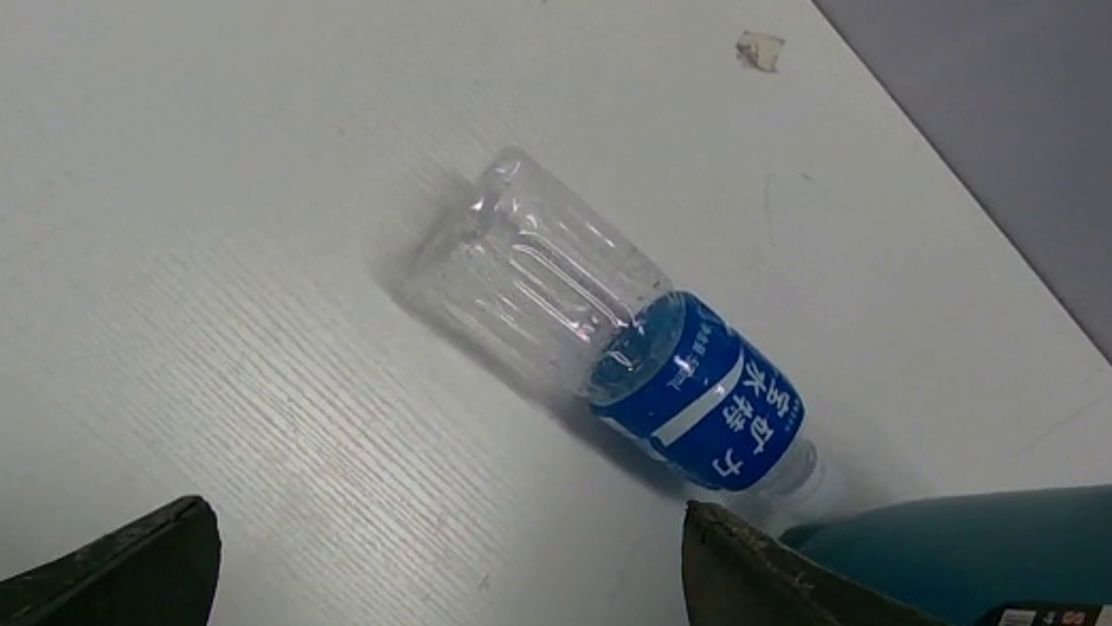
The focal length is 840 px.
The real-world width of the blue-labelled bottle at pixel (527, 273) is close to 0.062 m.
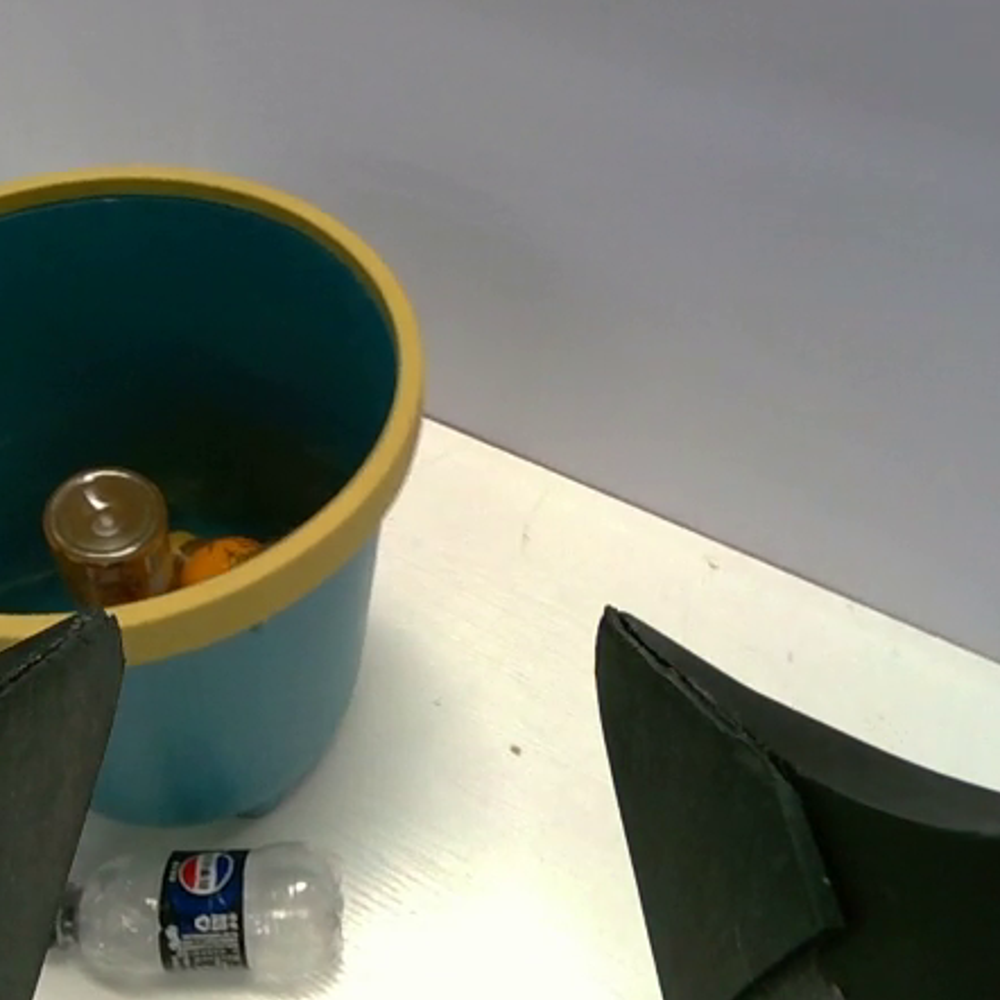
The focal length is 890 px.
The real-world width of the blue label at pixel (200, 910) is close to 0.040 m.
